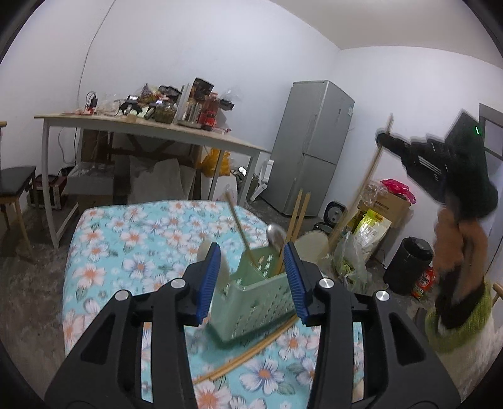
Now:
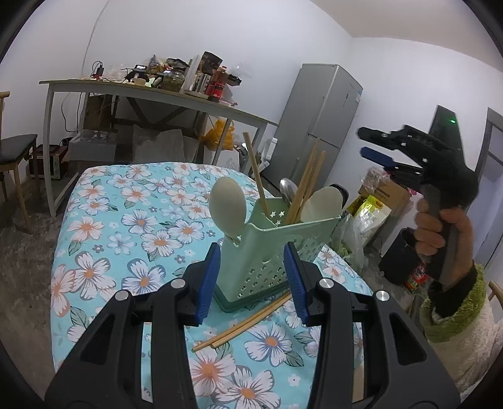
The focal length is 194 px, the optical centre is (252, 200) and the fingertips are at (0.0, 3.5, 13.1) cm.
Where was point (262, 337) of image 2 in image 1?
[256, 370]
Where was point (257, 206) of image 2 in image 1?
[244, 258]
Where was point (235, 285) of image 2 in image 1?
[227, 328]
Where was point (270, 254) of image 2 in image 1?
[257, 301]
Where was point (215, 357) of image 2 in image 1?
[213, 388]
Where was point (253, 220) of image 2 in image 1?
[240, 273]
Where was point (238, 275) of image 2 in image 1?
[228, 321]
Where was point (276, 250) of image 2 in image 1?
[263, 298]
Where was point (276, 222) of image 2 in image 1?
[263, 273]
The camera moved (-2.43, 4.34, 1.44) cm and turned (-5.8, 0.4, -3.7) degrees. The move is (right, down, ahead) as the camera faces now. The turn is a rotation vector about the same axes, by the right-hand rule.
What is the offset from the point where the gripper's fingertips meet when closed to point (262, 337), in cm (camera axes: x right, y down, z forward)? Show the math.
Same point in image 1: (256, 370)
Lens distortion: too large to triangulate
Depth by eye ≈ 20.6 cm
Right of the camera ≈ 1.3 cm
Down from the camera ≈ 17.9 cm
From the fingertips = (right, down, depth) - fingertips = (1.3, 17.9, 20.6) - (0.0, 3.5, 13.1) = (1.3, 14.4, 7.5) cm
Would the fingertips close on that exact spot? no
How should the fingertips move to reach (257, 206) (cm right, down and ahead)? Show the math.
Same point in image 1: (244, 258)
Lens distortion: small
Corrected for the turn = (244, 258) rotated by (5.8, -0.4, 3.7) degrees = (240, 237)
Parallax in y = 237 - 206 = 31 px
Pixels from centre = 237 - 200 = 37 px
Depth = (focal length · move down - pixels from centre · move ahead) / parallax = (194 · 4.34 - 37 · 1.44) / 31 = (841.96 - 53.28) / 31 = 788.68 / 31 = 25.4 cm
Right of the camera = (x - centre x) · depth / focal length = (257 - 252) · 25.4 / 194 = 0.7 cm
Down from the camera = (y - centre y) · depth / focal length = (206 - 200) · 25.4 / 194 = 0.8 cm
From the fingertips = (right, down, depth) - fingertips = (0.7, 0.8, 25.4) - (0.0, 3.5, 13.1) = (0.7, -2.7, 12.3) cm
Would the fingertips close on that exact spot? no
